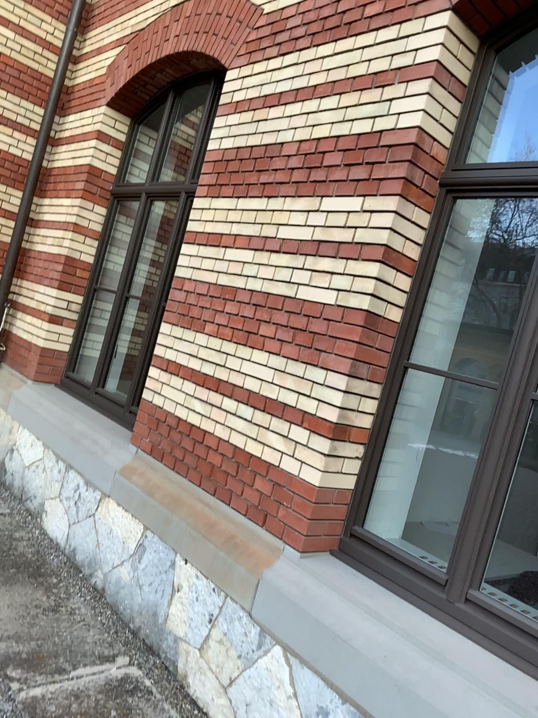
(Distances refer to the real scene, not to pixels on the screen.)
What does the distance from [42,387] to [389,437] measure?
315 centimetres

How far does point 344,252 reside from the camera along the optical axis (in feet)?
8.82

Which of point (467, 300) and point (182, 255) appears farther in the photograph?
point (467, 300)

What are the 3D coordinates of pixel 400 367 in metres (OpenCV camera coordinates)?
(0.58, 0.07, 2.60)

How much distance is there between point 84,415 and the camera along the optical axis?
4.25m

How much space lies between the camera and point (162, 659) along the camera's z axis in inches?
114

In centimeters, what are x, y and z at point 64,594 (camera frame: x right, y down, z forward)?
(-112, 134, 327)

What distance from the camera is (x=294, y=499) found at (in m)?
2.59

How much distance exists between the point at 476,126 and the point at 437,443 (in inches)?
91.0

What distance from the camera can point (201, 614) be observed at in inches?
108

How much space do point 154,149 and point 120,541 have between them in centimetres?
292

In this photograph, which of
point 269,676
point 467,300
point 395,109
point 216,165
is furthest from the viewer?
point 467,300

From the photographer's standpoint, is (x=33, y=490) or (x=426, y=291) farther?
(x=33, y=490)

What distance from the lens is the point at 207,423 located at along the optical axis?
312cm

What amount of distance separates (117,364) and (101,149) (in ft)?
6.13

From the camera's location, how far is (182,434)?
327 centimetres

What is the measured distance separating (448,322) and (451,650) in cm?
151

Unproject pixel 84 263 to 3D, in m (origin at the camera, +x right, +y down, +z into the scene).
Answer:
(-1.53, -0.73, 4.95)

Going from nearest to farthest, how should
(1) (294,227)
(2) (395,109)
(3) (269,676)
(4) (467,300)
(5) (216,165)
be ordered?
1. (3) (269,676)
2. (2) (395,109)
3. (1) (294,227)
4. (5) (216,165)
5. (4) (467,300)

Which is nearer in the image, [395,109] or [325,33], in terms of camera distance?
[395,109]

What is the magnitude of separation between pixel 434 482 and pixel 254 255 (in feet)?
8.16

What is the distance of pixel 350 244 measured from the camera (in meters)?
2.68

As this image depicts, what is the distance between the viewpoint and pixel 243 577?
2.59 m
